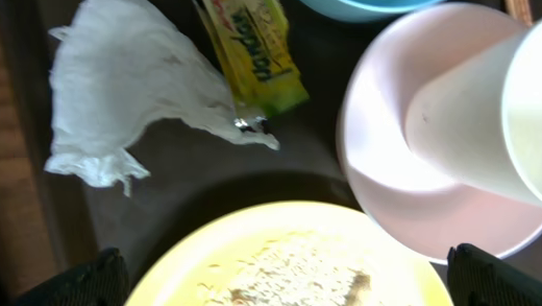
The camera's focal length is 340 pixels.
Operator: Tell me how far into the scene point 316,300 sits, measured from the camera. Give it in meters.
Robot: Relative to the camera, point 316,300 sits at a depth of 0.185 m.
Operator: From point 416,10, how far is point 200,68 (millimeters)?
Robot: The straight-line distance between point 416,10 and point 200,68 is 105 mm.
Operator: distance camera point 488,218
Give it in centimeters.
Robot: Point 488,218 sits 17.1 cm from the camera.
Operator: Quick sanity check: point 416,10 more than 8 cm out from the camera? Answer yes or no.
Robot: yes
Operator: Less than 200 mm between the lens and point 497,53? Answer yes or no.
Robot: yes
